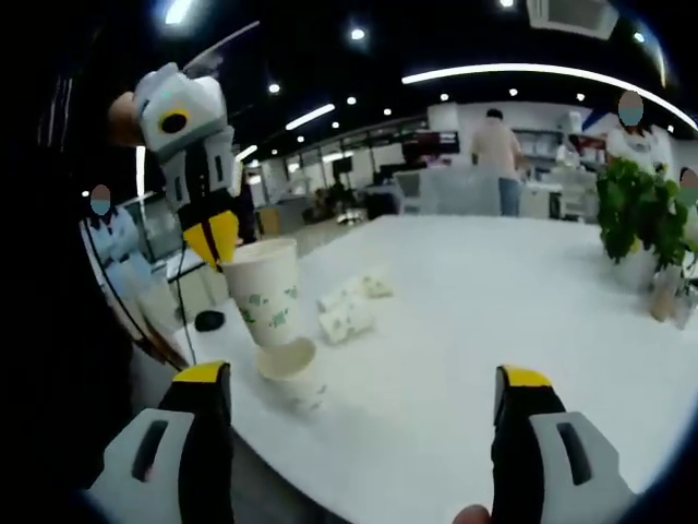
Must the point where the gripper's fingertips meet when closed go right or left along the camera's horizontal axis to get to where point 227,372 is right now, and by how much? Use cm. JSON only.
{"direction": "left", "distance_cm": 7.9}

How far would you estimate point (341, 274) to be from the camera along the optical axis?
0.650 meters

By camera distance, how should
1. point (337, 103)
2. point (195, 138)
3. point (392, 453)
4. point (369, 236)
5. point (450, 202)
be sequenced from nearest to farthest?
point (195, 138), point (392, 453), point (369, 236), point (450, 202), point (337, 103)

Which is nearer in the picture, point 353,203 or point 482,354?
point 482,354

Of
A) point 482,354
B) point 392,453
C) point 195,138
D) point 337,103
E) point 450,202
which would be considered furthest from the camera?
point 337,103

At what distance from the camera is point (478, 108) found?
363.1 cm

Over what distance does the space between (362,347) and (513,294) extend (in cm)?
32.2

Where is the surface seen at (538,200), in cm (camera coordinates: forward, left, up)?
(205.1, -208.3, 76.2)

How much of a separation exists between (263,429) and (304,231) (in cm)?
508.6

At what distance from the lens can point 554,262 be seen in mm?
470

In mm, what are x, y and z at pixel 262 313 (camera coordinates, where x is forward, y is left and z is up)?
(169, 78, -38)

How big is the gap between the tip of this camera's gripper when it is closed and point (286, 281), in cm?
9.3

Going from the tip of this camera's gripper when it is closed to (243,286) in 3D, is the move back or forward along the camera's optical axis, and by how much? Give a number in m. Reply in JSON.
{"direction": "forward", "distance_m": 0.030}

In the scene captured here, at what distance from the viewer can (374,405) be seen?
24.9 cm

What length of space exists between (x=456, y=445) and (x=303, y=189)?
6027mm

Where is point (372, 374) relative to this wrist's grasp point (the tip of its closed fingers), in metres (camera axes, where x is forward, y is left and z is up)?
(0.173, -0.005, -0.099)

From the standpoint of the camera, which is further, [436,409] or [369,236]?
[369,236]

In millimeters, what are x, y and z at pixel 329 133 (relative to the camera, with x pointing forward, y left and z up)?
(5281, 802, 3411)

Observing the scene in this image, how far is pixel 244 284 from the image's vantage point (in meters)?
0.158

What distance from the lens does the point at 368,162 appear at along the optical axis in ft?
17.310

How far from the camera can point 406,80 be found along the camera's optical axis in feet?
9.186

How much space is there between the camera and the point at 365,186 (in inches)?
199.17

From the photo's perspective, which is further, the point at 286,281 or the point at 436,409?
the point at 436,409

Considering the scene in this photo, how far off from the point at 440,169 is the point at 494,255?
72.3 centimetres

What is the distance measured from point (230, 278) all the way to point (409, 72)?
14.921 ft

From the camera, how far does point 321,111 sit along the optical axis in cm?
390.5

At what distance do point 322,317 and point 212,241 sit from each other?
235mm
